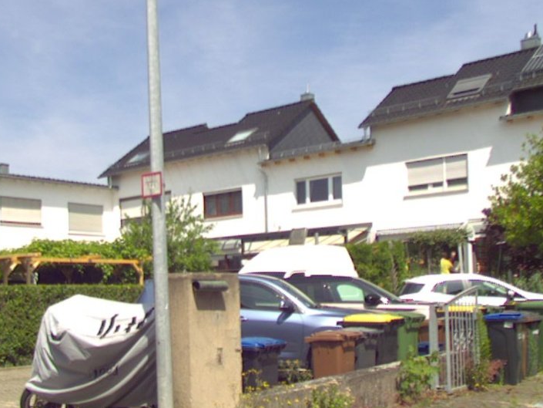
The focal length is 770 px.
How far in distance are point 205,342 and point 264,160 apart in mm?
27514

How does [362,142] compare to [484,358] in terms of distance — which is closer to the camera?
[484,358]

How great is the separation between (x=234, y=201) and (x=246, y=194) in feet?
3.83

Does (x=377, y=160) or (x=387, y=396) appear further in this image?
(x=377, y=160)

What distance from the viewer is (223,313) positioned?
6651 mm

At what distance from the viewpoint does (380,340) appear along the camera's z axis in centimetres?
952

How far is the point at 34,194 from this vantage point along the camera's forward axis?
36.2 m

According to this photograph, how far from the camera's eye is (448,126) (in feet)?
96.9

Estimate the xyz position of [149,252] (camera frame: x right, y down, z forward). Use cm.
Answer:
(-409, 156, 2548)

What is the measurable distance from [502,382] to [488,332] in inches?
39.3

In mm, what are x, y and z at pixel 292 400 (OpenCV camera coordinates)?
(195, 1803, 7216)

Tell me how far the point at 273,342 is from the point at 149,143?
35109 millimetres

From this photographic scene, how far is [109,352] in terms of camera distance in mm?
7197

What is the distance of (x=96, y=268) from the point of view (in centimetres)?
2368

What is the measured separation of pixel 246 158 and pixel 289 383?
90.9 ft

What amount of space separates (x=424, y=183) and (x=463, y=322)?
20.2 metres

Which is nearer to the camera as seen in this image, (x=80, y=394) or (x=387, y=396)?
(x=80, y=394)

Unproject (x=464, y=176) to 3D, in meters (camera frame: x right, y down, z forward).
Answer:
(6.88, -0.91, 29.20)

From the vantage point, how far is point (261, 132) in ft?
116

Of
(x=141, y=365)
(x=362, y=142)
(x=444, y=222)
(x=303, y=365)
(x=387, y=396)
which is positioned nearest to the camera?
(x=141, y=365)

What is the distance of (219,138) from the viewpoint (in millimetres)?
37132

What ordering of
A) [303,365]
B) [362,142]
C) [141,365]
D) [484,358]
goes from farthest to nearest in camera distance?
[362,142] → [484,358] → [303,365] → [141,365]

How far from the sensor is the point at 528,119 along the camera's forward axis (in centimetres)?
2783
